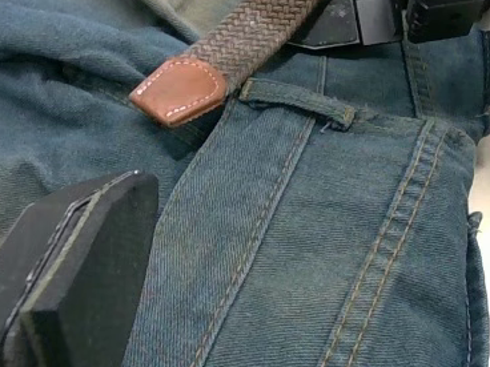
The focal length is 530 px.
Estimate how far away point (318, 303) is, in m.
0.22
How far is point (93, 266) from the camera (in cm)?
6.8
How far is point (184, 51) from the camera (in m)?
0.28
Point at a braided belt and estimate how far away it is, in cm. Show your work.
Pixel: (264, 29)
Opposite edges: (228, 15), (267, 61)
Apparent size = sqrt((267 - 228)**2 + (61 - 15)**2) = 60 px
Actual size ~ 3.1 cm
Distance from the camera = focal length * actual size / apparent size = 530 * 3.1 / 60 = 27.4 cm
